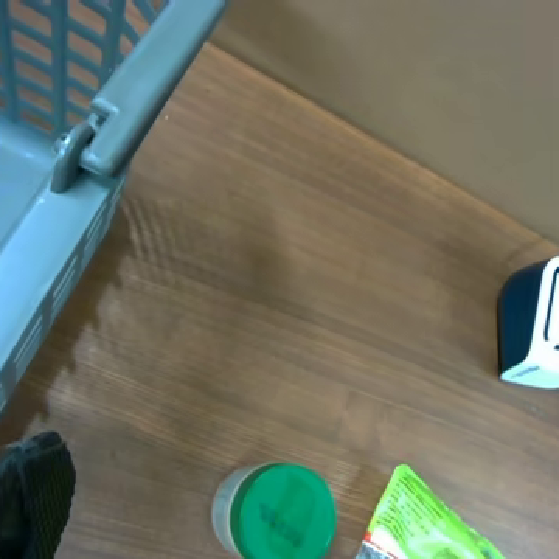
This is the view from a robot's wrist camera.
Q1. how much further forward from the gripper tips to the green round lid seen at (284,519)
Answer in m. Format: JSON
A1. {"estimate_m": 0.149}

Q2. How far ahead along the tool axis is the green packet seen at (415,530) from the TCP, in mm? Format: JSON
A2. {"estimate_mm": 211}

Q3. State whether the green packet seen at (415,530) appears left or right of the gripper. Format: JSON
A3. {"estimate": "right"}

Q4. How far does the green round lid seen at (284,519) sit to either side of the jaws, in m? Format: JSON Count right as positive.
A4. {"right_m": -0.025}

